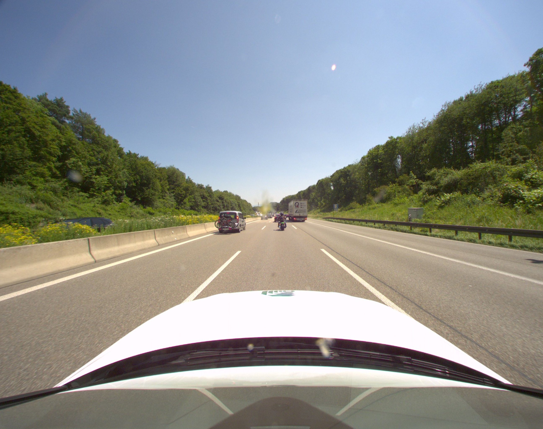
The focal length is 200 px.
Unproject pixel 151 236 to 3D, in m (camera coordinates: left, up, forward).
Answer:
(6.04, -1.11, 9.92)

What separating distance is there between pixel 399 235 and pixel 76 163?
4795 centimetres

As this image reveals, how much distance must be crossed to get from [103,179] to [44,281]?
4717 centimetres

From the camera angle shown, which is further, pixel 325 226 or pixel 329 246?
pixel 325 226

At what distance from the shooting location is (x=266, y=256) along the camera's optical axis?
7272 mm

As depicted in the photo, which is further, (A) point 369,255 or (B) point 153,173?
(B) point 153,173

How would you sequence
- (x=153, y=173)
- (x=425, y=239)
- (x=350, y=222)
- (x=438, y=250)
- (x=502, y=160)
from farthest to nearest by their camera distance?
1. (x=153, y=173)
2. (x=350, y=222)
3. (x=502, y=160)
4. (x=425, y=239)
5. (x=438, y=250)

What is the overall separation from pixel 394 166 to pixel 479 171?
208ft

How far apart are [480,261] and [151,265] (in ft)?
32.6

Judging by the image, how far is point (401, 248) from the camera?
8.30 metres

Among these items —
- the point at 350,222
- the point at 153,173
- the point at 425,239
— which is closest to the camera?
the point at 425,239

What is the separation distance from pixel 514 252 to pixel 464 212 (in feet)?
29.0

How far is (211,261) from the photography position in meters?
6.50

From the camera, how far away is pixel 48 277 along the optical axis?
201 inches

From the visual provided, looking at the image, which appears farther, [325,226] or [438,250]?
[325,226]

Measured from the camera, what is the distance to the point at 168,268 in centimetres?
587

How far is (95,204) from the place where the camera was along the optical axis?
36.2m

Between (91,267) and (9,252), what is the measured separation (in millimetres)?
1638

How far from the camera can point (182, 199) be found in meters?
76.8

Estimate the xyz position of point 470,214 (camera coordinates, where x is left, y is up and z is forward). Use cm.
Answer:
(-1329, -8, 1382)

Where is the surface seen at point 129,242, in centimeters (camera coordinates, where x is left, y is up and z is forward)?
(603, -119, 841)

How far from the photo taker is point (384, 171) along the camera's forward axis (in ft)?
258

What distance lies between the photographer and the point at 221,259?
22.2 feet
